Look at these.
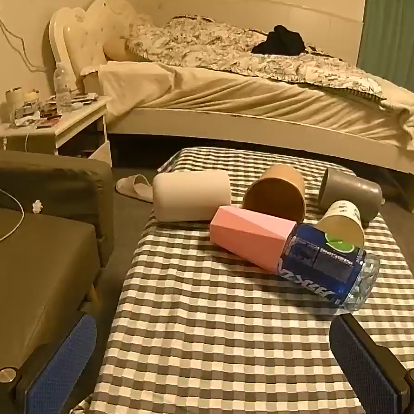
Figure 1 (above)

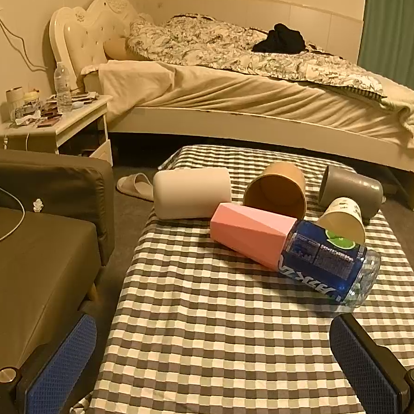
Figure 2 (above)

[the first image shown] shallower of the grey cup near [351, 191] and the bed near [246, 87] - The grey cup.
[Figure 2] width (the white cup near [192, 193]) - 0.067 m.
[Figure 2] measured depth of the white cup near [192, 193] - 0.367 m.
